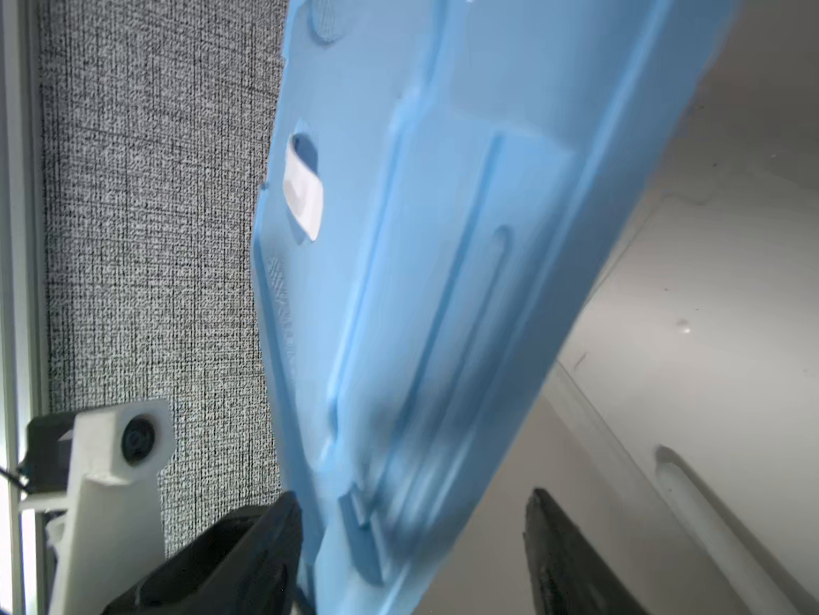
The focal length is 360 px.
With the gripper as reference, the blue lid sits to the right.
